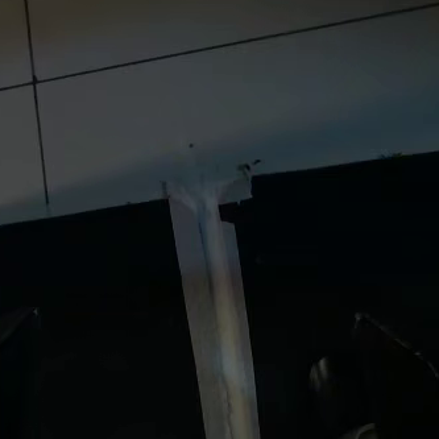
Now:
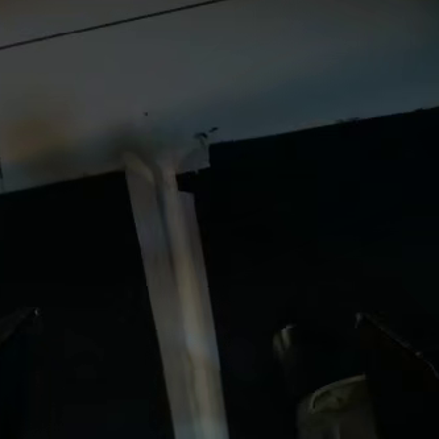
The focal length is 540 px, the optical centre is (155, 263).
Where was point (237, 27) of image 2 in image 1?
[283, 63]
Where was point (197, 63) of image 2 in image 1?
[242, 98]
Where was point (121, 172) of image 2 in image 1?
[165, 200]
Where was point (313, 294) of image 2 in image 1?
[353, 328]
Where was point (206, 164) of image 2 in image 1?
[248, 195]
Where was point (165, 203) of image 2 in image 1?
[207, 232]
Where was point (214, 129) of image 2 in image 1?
[257, 162]
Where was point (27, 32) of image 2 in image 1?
[78, 65]
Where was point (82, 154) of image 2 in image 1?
[127, 182]
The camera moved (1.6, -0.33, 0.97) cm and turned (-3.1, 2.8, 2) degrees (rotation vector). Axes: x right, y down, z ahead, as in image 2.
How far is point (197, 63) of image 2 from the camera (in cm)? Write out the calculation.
Same point in image 1: (242, 98)
Lens distortion: small
Without the rotation = (242, 98) rotated by (3.1, -2.8, -2) degrees = (210, 64)
Disparity in x = 210 - 197 = 13 px
Pixels from centre = 210 - 155 = 55 px
Depth = (focal length * move right - pixels from centre * move ahead) / disparity = (540 * 1.6 - 55 * 0.97) / 13 = (864 - 53.35) / 13 = 810.65 / 13 = 62.4 cm
